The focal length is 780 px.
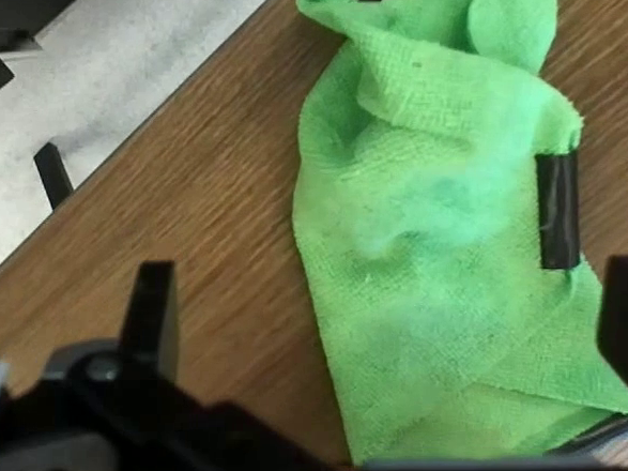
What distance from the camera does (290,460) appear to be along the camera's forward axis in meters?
0.089

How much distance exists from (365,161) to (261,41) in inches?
2.85

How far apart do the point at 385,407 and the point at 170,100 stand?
154mm

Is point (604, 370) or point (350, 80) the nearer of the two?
point (350, 80)

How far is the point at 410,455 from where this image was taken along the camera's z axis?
342 mm

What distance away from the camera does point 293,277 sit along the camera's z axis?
32.3cm

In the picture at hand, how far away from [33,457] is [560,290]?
0.822 feet

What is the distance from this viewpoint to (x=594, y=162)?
31.3cm

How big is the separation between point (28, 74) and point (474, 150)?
2.698 ft

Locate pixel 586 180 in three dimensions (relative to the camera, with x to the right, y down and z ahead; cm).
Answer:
(10.6, -2.2, 31.5)

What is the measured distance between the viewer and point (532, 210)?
1.007 ft

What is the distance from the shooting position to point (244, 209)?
1.032 ft

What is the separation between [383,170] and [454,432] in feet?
0.444

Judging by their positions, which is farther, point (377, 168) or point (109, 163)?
point (109, 163)

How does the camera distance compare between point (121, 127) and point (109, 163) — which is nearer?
point (109, 163)

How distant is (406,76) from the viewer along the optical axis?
234 millimetres

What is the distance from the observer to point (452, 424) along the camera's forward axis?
0.338m

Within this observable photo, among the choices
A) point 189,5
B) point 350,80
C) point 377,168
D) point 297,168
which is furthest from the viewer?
point 189,5

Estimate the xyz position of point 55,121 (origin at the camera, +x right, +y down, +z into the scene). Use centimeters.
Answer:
(-32.8, -14.4, 96.9)

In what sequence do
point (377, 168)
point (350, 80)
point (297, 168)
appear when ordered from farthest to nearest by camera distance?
point (297, 168) > point (350, 80) > point (377, 168)

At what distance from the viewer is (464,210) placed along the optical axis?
0.295 m

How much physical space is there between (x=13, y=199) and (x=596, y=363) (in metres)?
0.840

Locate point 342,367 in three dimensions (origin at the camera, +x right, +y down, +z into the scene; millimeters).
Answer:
(11, 54, 324)
